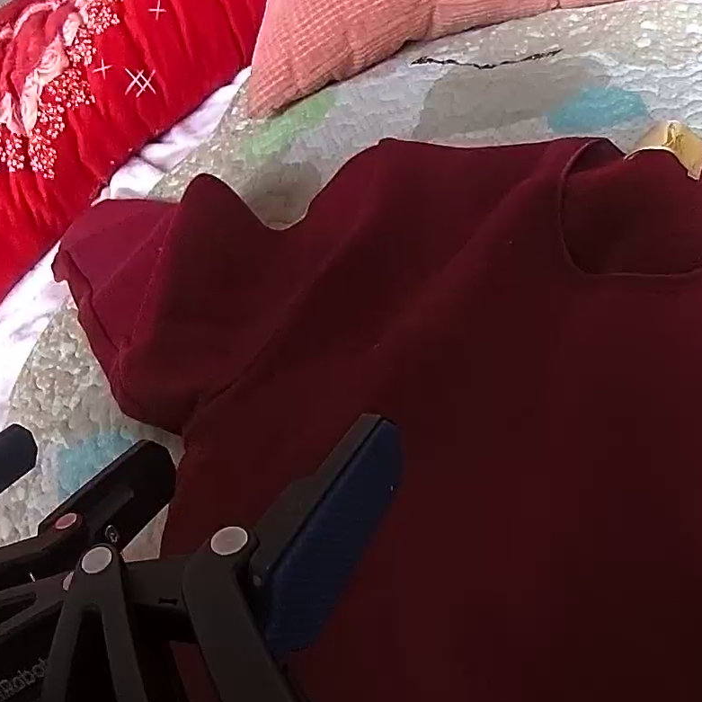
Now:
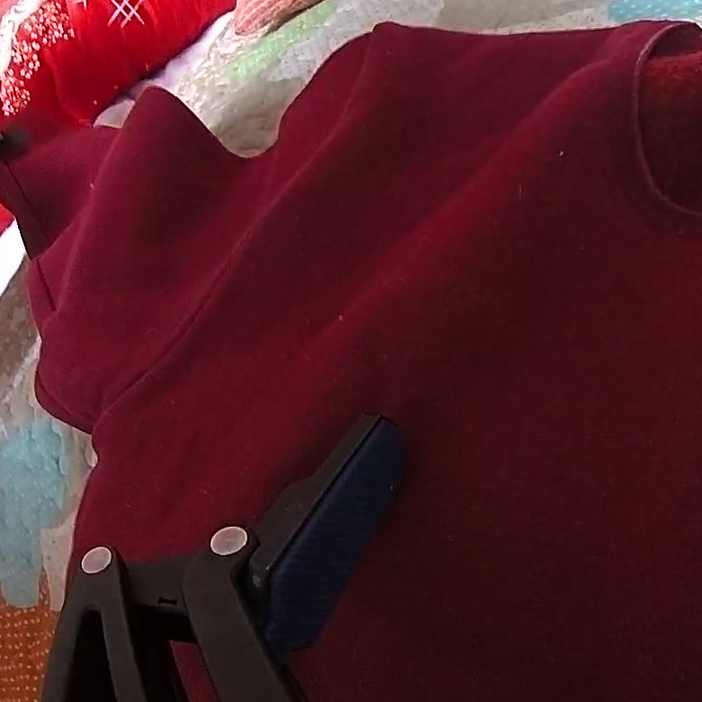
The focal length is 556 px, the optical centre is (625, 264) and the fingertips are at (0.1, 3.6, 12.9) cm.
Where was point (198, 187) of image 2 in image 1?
[248, 252]
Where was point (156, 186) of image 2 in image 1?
[217, 251]
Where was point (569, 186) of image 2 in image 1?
[516, 261]
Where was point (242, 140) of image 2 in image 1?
[269, 214]
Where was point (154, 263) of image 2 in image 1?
[219, 308]
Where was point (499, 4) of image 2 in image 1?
[466, 111]
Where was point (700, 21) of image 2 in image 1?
[613, 132]
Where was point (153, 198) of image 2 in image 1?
[215, 259]
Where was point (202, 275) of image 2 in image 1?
[263, 317]
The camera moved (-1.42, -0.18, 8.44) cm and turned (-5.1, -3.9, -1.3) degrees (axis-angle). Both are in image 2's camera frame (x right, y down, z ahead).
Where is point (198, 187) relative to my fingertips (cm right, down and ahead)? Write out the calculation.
Match in image 1: (248, 252)
Lens distortion: too large to triangulate
Estimated depth ~ 16.5 cm
Right of the camera ~ -16.4 cm
Down from the camera ~ -2.9 cm
From the fingertips = (right, down, depth) - fingertips = (-16.4, -2.9, 16.5) - (0.1, 3.6, 12.9) = (-16.5, -6.5, 3.6) cm
Would the fingertips close on that exact spot? no
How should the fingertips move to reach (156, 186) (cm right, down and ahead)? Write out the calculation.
Match in image 1: (217, 251)
Lens distortion: too large to triangulate
Estimated depth ~ 15.0 cm
Right of the camera ~ -17.5 cm
Down from the camera ~ -2.9 cm
From the fingertips = (right, down, depth) - fingertips = (-17.5, -2.9, 15.0) - (0.1, 3.6, 12.9) = (-17.6, -6.5, 2.1) cm
Would the fingertips close on that exact spot? no
